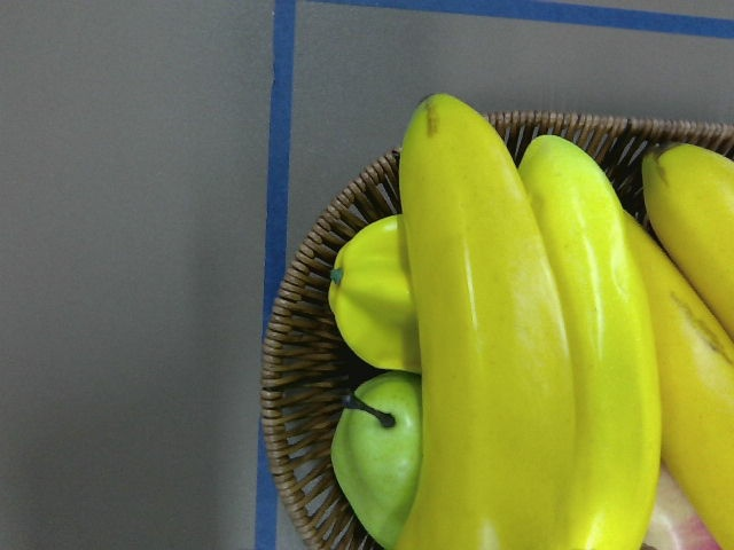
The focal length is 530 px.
Of the spot at pixel <328, 123> and the spot at pixel <632, 258>, nearest the camera position is the spot at pixel <632, 258>.
The segment joining the spot at pixel <219, 300> and the spot at pixel <87, 528> has a length of 122 millimetres.
The z-distance from the camera to the spot at pixel <219, 300> is 251 millimetres.
Between the spot at pixel <220, 503> and the spot at pixel <677, 289>, the one that lies farther from the camera is the spot at pixel <220, 503>.
From the viewpoint of this photo, the spot at pixel <87, 528> is 245 millimetres away.
The spot at pixel <328, 123> lies at a distance from the spot at pixel <677, 289> of about 165 millimetres.
The picture puts the spot at pixel <240, 508> at a depth of 253 millimetres.
